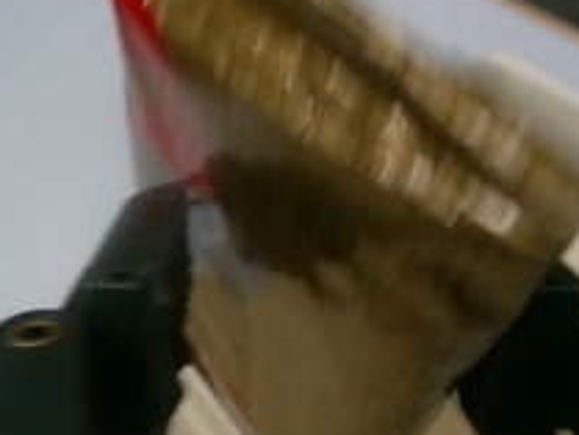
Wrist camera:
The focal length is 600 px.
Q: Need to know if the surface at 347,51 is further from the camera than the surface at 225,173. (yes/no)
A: no
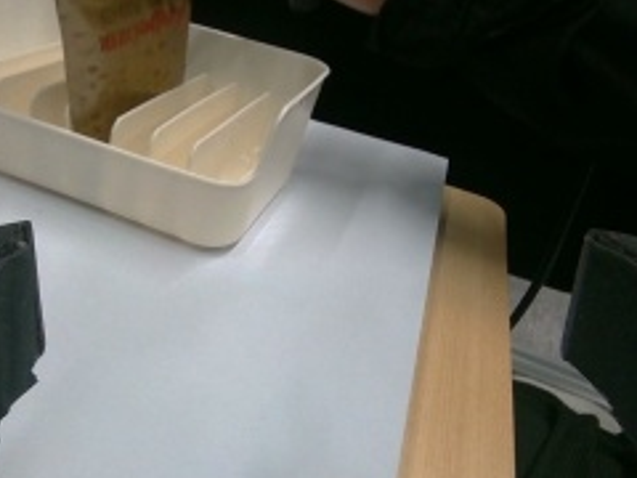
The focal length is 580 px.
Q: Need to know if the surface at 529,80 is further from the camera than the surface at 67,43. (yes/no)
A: yes
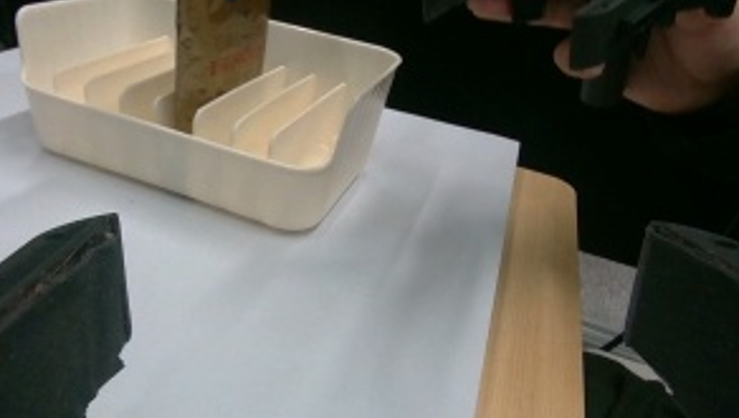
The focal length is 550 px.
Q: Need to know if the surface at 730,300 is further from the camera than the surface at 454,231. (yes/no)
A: no
